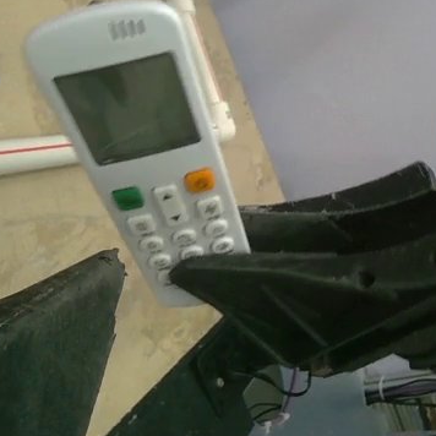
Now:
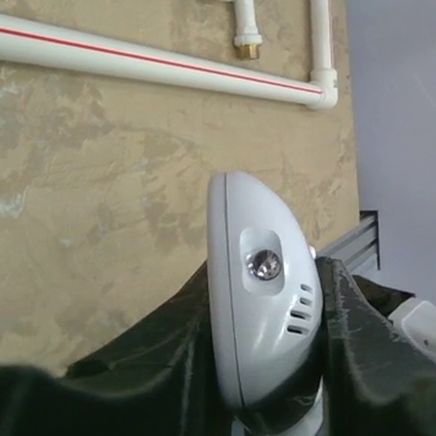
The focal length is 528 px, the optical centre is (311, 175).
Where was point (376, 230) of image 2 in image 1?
hidden
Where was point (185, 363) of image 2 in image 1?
on the gripper
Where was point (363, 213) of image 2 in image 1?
hidden
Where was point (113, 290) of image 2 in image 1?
hidden
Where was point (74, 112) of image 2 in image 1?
out of view
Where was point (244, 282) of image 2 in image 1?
moved
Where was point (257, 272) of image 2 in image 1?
moved
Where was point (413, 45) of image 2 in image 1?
[299, 55]
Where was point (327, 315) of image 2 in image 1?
on the gripper
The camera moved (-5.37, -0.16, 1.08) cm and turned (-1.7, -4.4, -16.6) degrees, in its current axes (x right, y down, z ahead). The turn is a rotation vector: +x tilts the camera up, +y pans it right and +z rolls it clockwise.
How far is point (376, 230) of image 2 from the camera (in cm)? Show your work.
Same point in image 1: hidden, so can't triangulate
Estimated depth: about 87.0 cm
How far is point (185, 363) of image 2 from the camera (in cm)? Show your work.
Same point in image 1: it moves with the camera, so can't triangulate
Estimated depth: about 7.4 cm
